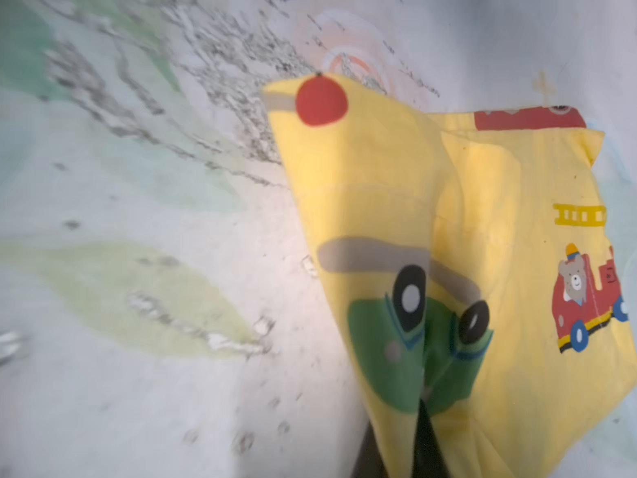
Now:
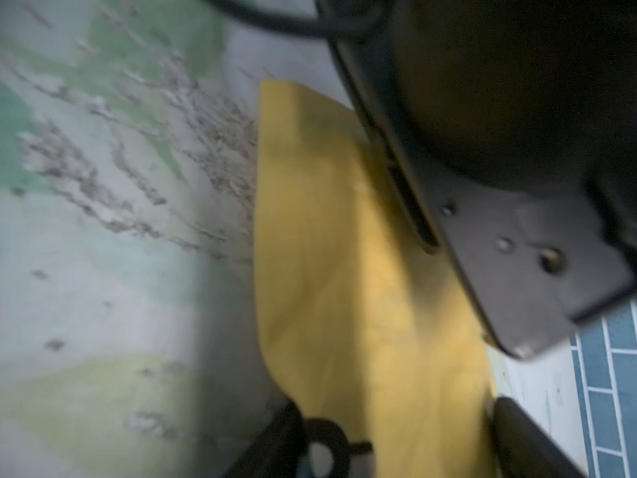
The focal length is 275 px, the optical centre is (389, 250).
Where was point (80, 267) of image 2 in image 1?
[90, 164]
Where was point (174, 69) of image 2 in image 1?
out of view
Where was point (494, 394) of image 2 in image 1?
moved
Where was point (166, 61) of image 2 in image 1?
out of view
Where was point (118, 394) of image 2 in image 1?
[121, 274]
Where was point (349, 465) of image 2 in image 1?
moved
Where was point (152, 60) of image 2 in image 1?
out of view
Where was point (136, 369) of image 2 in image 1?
[135, 256]
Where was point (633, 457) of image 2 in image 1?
out of view
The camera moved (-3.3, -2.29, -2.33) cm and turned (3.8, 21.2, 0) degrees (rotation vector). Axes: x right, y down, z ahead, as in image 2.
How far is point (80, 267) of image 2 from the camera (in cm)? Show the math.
Match in image 1: (90, 164)
Lens distortion: small
Without the rotation = (90, 164) rotated by (-3.8, -21.2, 0) degrees = (-291, 122)
Shift in x = -291 − 80 = -371 px
Pixels from centre = -291 − 389 = -680 px
Depth = (focal length × move right − pixels from centre × move ahead) ÷ shift = (275 × (-3.3) − (-680) × (-2.33)) ÷ (-371) = (-907.5 − 1584.4) ÷ (-371) = -2491.9 ÷ (-371) = 6.7 cm
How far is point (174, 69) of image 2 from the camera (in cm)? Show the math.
Match in image 1: out of view, so can't triangulate
Depth ≈ 8.8 cm
